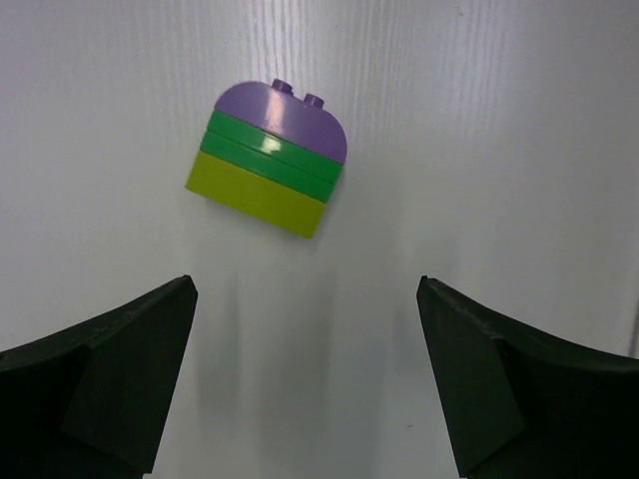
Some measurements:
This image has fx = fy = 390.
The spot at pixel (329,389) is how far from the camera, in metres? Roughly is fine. 0.24 m
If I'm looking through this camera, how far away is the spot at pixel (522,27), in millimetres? 201 mm
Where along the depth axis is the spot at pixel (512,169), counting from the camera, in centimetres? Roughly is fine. 22 cm
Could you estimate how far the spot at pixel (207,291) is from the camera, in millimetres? 220 mm
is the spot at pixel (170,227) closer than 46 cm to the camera yes
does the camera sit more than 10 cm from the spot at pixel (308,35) yes
